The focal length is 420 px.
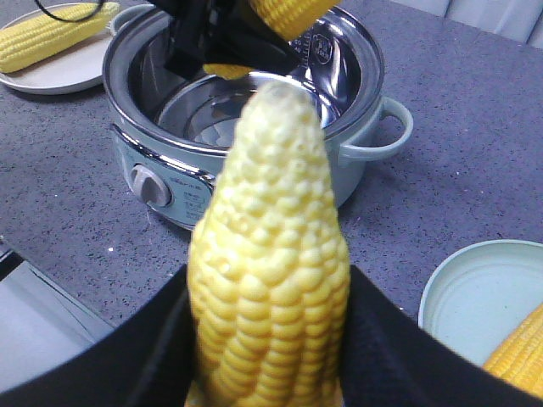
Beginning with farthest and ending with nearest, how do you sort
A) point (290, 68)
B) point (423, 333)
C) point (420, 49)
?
point (420, 49), point (290, 68), point (423, 333)

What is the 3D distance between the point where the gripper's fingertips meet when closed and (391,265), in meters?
0.28

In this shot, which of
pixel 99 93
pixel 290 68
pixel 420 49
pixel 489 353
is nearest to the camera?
pixel 290 68

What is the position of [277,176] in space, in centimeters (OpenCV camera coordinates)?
(0.2, -0.3, 8.6)

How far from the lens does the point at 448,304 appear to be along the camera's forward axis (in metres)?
0.35

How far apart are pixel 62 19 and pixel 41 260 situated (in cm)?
33.4

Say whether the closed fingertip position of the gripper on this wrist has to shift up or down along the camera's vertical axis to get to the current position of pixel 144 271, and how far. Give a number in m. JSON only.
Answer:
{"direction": "down", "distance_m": 0.042}

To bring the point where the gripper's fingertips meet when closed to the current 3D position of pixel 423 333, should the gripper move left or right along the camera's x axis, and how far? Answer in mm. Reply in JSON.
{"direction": "right", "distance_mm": 30}

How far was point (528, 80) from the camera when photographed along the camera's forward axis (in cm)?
54.9

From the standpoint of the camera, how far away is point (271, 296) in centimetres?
8.7

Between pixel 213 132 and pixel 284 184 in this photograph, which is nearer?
pixel 284 184

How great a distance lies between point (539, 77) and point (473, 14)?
148mm

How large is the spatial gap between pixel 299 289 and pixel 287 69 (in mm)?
230

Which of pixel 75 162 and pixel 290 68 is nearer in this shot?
pixel 290 68

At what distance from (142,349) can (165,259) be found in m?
0.31

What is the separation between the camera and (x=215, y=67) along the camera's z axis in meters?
0.30

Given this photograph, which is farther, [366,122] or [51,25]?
[51,25]

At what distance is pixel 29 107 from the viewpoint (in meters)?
0.51

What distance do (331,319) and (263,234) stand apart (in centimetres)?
2.6

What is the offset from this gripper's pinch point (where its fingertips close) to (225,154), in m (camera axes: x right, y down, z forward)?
(-0.031, -0.054, 0.172)

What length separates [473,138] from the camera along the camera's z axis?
47.9cm

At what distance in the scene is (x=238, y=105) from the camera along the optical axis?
0.47m

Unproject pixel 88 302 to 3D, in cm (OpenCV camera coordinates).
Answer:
(-15.1, 9.4, 35.3)

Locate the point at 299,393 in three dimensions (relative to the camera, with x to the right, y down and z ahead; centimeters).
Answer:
(0.7, 4.7, 9.7)

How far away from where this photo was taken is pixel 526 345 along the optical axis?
0.964 ft

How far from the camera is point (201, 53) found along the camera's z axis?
0.28 meters

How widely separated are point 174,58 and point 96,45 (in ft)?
1.20
